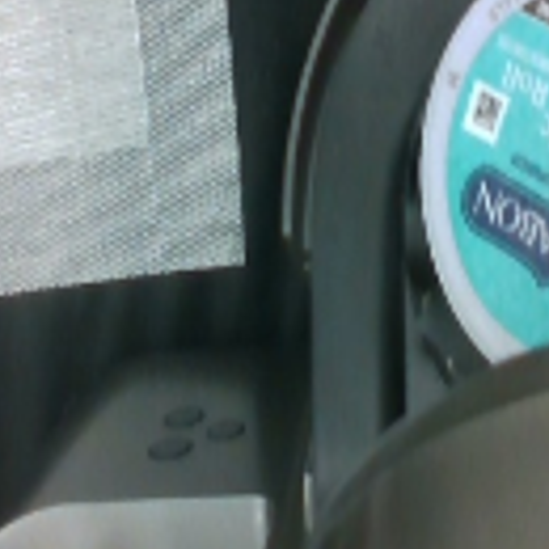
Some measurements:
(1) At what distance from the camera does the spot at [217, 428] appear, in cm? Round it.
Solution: Roughly 40 centimeters from the viewpoint.
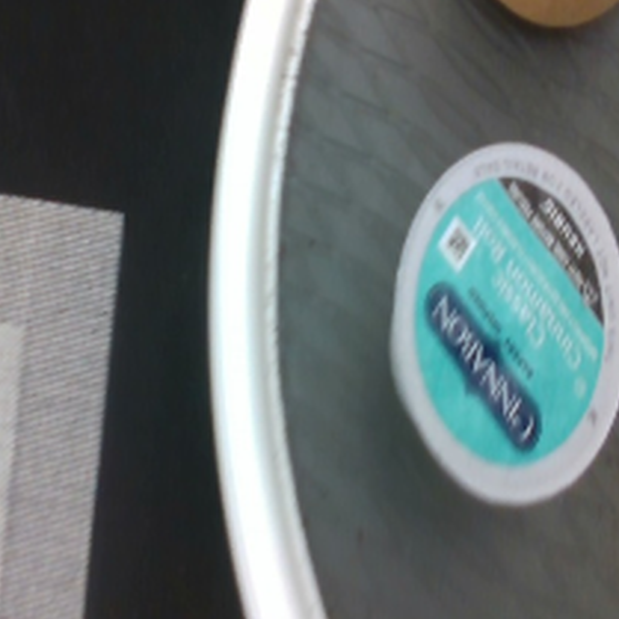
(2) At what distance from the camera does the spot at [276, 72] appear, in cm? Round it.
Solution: Roughly 20 centimeters from the viewpoint.
